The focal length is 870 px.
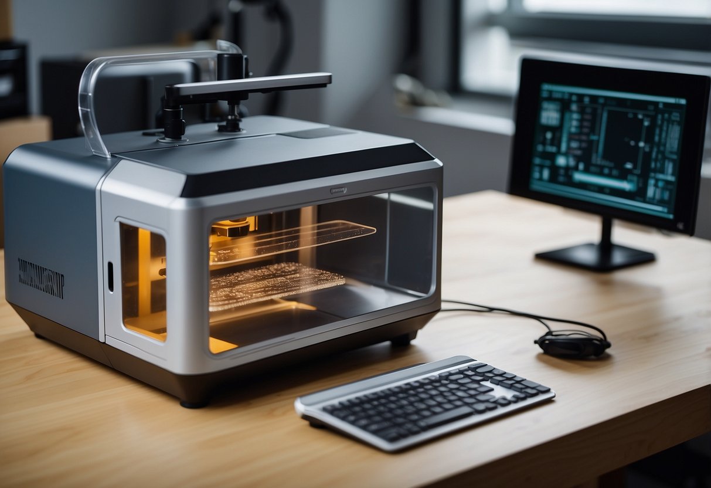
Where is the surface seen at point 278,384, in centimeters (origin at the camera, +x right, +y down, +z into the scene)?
(-10, 18, 110)

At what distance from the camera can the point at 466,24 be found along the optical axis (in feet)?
10.2

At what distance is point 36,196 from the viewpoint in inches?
43.6

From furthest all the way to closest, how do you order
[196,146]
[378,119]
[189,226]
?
[378,119]
[196,146]
[189,226]

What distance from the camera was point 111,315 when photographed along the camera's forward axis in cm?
104

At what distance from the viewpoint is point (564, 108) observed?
1.67m

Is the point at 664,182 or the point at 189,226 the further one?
the point at 664,182

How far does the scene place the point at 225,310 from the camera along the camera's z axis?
1.03 metres

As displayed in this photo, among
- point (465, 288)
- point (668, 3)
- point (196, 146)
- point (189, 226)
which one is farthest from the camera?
point (668, 3)

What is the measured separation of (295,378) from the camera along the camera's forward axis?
1.12 meters

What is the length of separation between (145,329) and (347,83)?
223cm

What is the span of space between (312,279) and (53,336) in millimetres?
363

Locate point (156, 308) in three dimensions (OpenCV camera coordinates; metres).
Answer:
(-0.23, 0.08, 1.02)

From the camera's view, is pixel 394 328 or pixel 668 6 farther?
pixel 668 6

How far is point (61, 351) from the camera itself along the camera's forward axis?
3.86ft

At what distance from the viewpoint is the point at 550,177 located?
1719 mm

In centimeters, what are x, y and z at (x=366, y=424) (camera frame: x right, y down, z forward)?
(1, 20, 95)

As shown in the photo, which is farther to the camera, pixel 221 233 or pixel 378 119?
pixel 378 119

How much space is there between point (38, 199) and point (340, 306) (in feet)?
1.35

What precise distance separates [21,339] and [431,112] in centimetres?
197

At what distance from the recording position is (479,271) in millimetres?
1583

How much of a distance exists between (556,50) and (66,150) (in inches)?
79.2

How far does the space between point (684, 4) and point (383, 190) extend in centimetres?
180
